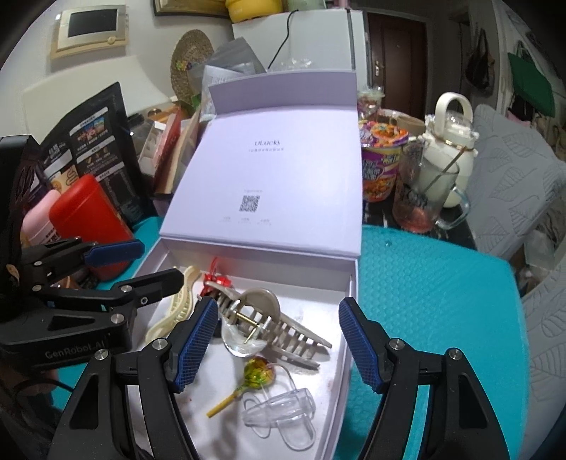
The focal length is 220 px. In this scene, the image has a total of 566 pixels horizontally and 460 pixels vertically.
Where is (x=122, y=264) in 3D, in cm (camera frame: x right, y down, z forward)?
(-23.9, 3.5, 27.4)

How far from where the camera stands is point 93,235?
0.225m

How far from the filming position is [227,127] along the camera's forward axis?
0.283 metres

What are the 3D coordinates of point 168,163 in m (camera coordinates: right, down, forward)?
(-0.172, -0.123, 0.296)

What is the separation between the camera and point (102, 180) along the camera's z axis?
0.264 meters

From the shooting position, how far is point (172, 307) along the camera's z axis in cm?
21.0

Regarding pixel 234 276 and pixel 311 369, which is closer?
pixel 311 369

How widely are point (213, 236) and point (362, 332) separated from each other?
172 mm

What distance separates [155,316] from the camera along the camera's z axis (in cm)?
22.0

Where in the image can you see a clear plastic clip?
[279,413]

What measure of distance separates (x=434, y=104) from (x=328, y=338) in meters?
3.575

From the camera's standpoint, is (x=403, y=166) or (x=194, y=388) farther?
(x=403, y=166)

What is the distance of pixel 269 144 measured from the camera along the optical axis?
0.812 feet

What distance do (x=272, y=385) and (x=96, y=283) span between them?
0.326 meters

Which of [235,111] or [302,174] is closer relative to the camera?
[302,174]

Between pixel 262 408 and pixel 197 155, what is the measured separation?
1.004 ft

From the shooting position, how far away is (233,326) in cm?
14.8

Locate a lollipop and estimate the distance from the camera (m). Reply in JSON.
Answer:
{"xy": [256, 374], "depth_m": 0.151}

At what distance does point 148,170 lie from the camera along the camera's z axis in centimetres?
30.9
